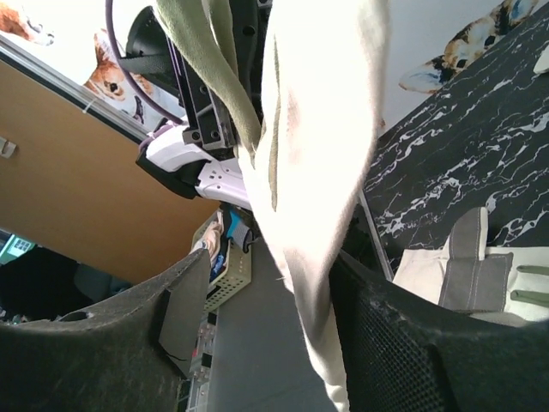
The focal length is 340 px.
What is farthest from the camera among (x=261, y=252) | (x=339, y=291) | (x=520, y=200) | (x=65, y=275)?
(x=65, y=275)

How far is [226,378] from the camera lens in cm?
73.4

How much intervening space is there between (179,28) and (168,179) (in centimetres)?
46.4

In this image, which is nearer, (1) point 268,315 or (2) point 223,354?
(1) point 268,315

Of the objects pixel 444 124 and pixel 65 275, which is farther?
pixel 65 275

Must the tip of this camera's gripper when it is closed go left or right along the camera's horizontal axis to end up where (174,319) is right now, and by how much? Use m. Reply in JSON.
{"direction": "left", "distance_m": 0.026}

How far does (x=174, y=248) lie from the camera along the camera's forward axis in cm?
123.0

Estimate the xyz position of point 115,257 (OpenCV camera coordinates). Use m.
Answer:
(-0.606, 0.183, 1.270)

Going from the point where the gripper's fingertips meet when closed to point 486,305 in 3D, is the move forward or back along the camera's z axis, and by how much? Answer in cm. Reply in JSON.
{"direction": "forward", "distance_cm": 25.9}

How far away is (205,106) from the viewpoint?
0.222 meters

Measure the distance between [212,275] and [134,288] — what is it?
791 mm

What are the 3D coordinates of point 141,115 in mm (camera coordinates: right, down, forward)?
(-305, -216, 766)

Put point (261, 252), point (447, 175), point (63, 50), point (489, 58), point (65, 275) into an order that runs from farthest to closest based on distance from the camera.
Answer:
1. point (65, 275)
2. point (261, 252)
3. point (63, 50)
4. point (489, 58)
5. point (447, 175)

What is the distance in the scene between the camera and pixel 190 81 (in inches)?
8.67

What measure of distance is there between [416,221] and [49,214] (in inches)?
45.26

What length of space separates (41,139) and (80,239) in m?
0.413

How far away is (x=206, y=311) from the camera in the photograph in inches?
36.10

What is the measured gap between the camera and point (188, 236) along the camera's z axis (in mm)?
1183

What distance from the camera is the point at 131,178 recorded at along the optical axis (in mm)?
1025

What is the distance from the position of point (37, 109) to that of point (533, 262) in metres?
1.090

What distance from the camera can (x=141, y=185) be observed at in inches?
41.04

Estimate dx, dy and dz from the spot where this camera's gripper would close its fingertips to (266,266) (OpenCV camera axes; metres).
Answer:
(-0.019, 0.122, 0.694)

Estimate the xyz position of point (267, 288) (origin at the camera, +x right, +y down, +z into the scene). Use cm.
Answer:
(-1.9, 18.6, 79.1)

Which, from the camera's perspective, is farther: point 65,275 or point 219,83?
point 65,275

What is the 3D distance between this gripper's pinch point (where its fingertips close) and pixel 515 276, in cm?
38.8

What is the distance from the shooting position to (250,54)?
0.193 metres

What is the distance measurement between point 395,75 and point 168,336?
2.562 ft
